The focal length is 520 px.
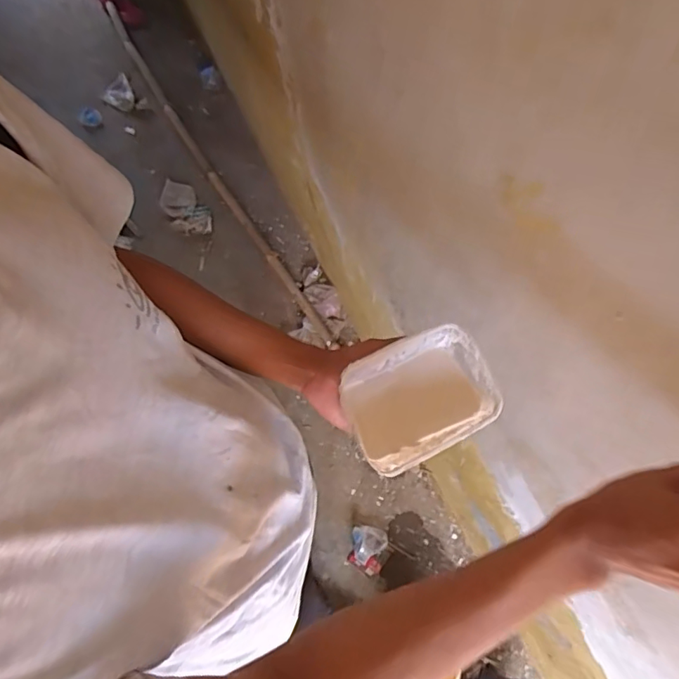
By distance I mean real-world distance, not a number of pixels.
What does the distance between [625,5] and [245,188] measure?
1.64m

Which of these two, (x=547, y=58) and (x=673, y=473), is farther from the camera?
(x=547, y=58)

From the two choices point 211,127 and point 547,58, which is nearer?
point 547,58

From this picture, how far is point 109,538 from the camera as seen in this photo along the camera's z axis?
0.26m

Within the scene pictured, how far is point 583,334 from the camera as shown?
49.4 cm

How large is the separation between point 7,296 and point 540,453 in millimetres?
686

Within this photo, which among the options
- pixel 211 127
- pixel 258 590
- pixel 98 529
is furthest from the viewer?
pixel 211 127

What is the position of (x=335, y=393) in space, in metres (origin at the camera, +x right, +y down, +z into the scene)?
(-0.004, 0.058, 0.562)

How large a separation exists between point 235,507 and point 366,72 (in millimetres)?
558

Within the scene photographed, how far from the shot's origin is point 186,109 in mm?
2017

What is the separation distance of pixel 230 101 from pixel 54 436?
6.236ft

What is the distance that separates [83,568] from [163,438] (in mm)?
104

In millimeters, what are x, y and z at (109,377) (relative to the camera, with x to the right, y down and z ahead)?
(-127, 21, 288)

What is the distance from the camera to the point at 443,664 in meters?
0.35

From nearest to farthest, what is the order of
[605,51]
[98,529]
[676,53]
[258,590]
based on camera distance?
[98,529]
[676,53]
[605,51]
[258,590]

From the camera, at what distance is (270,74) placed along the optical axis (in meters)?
1.22

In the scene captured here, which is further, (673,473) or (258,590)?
(258,590)

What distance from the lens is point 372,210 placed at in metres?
0.93

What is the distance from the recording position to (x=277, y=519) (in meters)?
0.50

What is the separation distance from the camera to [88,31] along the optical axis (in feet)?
6.83

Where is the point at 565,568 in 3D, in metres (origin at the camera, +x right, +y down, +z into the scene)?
(0.155, 0.157, 0.359)

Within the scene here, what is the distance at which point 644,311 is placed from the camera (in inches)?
16.39

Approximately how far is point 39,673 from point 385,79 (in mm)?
655
